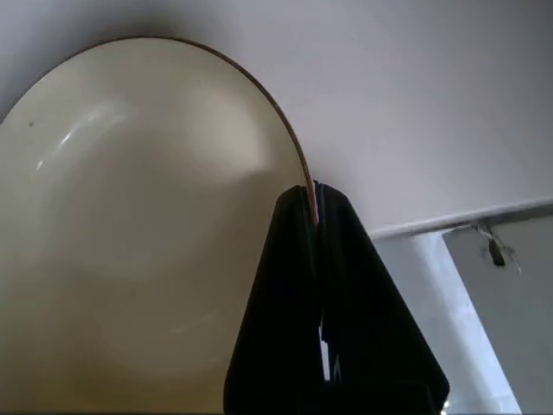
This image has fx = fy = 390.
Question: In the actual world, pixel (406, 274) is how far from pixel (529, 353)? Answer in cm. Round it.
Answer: 20 cm

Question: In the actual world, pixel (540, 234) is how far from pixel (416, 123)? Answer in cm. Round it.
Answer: 17 cm

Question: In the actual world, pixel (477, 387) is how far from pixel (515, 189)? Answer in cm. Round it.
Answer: 44 cm

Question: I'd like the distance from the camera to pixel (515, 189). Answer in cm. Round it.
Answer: 19 cm

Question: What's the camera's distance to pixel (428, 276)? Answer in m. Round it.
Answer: 0.55 m

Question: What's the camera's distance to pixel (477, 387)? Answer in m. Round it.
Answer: 0.52 m

